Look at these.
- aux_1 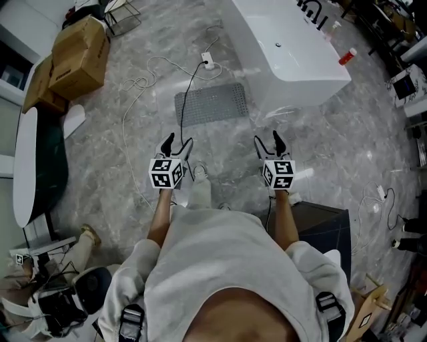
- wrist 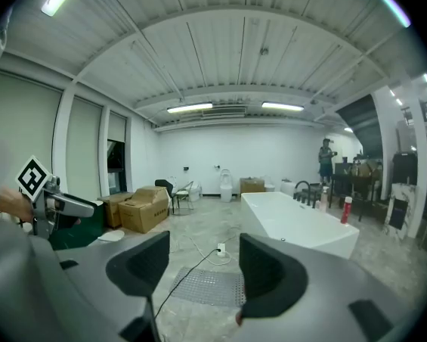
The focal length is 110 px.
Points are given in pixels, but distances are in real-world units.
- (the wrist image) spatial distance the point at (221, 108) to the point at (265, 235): 3.17 m
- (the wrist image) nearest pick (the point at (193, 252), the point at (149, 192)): the point at (193, 252)
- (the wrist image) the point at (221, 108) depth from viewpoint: 2.98 m
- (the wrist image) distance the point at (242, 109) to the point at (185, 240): 3.38 m
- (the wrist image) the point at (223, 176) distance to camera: 3.65 m
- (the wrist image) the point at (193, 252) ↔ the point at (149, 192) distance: 1.31 m
